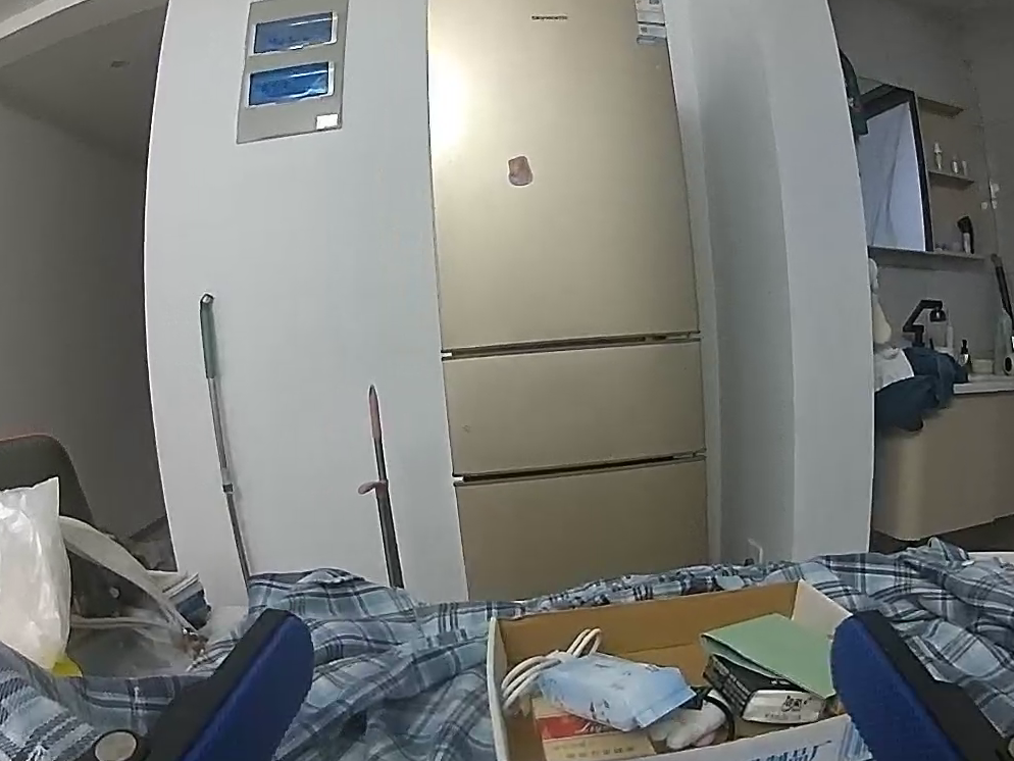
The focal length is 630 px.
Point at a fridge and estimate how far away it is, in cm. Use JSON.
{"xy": [559, 179], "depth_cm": 117.9}
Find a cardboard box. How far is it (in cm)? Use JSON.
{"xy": [655, 629], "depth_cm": 44.7}
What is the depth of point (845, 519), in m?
1.467
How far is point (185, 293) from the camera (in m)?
1.536
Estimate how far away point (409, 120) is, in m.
1.578
